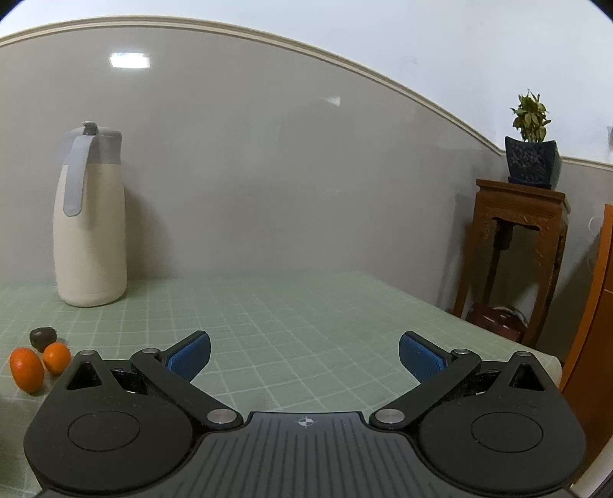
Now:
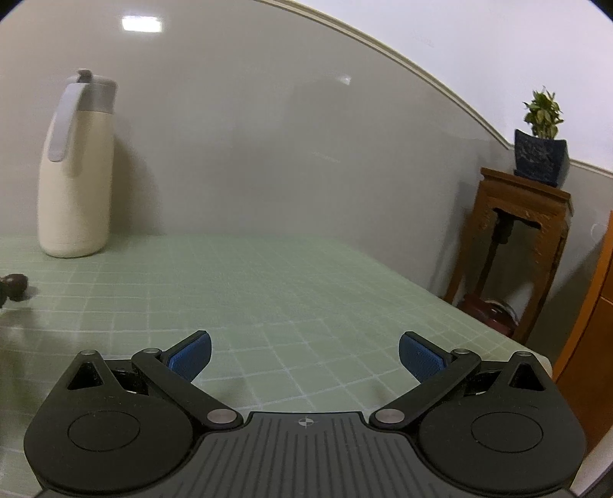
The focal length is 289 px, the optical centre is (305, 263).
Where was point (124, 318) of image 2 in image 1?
hidden
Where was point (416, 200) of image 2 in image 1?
[416, 219]
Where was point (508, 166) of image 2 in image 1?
[502, 173]
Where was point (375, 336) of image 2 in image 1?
[392, 359]
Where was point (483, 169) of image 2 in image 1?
[478, 181]
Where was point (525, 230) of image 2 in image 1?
[525, 233]
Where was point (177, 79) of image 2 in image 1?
[177, 124]
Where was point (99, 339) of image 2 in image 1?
hidden
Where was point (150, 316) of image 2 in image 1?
hidden
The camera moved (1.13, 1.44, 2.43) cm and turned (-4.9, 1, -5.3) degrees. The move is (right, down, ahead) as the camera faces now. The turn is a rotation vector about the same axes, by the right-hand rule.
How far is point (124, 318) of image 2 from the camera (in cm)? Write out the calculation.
Match in image 1: hidden, so can't triangulate
Depth by eye ~ 23.6 cm
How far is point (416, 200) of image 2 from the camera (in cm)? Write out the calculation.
Match in image 1: (416, 219)
Lens distortion: too large to triangulate
Depth by eye ~ 78.6 cm
